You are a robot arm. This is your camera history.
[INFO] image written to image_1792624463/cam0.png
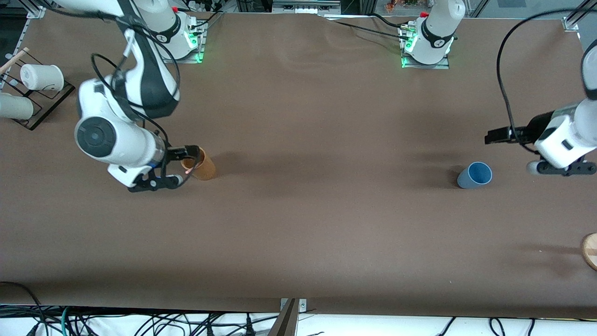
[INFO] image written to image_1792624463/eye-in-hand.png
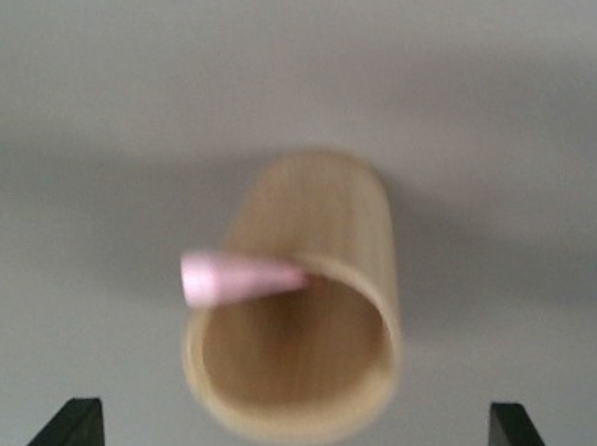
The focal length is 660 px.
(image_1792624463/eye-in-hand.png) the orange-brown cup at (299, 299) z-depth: 13.6 in
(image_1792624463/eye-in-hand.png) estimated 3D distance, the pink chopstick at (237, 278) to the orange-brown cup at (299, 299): 4.3 in
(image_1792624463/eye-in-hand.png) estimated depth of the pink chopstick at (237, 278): 9.4 in
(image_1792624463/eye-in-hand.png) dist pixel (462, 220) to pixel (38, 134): 9.2 in
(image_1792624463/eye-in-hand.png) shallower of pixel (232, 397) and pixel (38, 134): Pixel (232, 397)
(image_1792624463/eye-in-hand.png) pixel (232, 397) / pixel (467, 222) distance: 6.4 in
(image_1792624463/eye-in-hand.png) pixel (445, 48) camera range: 12.5 in
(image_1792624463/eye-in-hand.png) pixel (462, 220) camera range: 13.9 in
